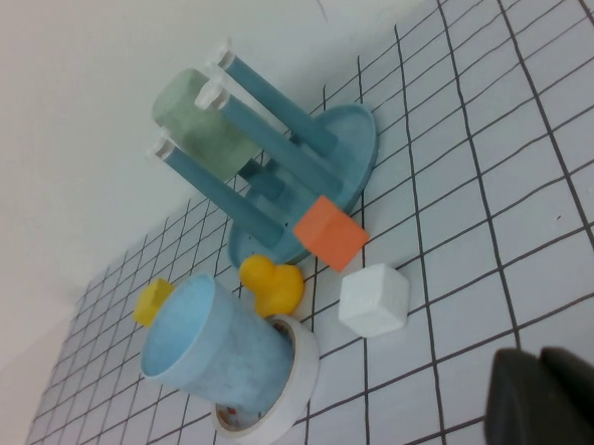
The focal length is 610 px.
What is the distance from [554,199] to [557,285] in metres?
0.050

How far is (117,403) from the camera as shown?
53.4 cm

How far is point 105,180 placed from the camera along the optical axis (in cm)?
69.2

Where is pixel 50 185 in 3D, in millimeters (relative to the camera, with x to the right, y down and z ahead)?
(-285, -43, 703)

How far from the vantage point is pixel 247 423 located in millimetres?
367

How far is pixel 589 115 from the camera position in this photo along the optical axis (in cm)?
32.2

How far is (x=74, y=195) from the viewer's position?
0.711 meters

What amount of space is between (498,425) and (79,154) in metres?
0.640

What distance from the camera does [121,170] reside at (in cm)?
67.9

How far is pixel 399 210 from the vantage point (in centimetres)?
39.1

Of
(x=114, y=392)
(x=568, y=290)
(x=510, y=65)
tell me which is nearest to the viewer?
(x=568, y=290)

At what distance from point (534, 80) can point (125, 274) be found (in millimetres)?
493

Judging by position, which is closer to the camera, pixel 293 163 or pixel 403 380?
pixel 403 380

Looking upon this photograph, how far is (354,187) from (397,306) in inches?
4.83

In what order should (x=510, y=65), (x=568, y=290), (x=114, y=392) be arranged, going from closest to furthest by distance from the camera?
(x=568, y=290) < (x=510, y=65) < (x=114, y=392)

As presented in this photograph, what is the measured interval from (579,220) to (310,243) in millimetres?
157

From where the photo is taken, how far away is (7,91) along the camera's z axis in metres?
0.621

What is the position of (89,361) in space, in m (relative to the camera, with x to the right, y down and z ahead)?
(-0.216, 0.145, 0.632)

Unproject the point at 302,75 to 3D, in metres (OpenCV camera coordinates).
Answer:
(0.005, -0.141, 0.582)

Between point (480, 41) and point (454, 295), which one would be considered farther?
point (480, 41)

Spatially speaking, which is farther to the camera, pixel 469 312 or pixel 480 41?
pixel 480 41

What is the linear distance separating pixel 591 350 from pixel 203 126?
0.994ft

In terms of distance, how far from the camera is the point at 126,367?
0.562 m
